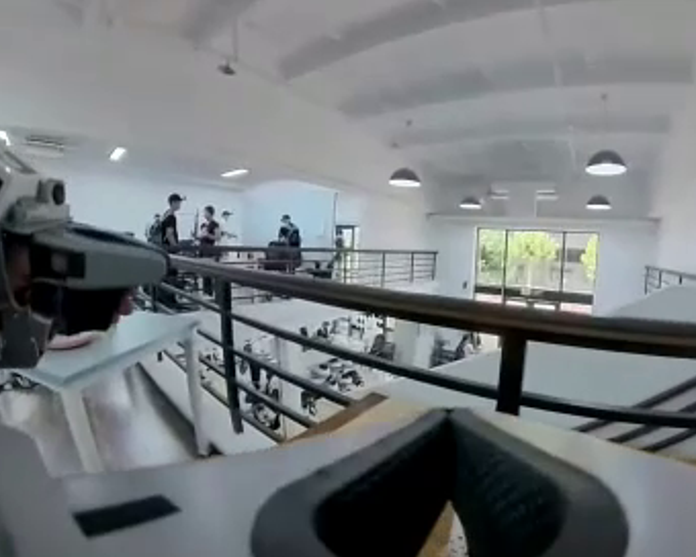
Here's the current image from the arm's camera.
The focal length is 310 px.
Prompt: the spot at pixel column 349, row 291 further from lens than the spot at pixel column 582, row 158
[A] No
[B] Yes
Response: A

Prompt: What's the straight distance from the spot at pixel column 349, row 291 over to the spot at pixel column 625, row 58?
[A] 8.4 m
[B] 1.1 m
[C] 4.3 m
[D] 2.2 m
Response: C

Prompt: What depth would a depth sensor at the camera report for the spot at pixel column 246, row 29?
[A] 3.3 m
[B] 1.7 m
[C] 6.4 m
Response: A

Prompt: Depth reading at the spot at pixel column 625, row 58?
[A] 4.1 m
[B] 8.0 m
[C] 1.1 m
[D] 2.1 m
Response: D

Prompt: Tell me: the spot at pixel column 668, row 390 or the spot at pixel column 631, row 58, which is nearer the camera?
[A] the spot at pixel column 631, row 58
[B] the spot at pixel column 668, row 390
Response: B

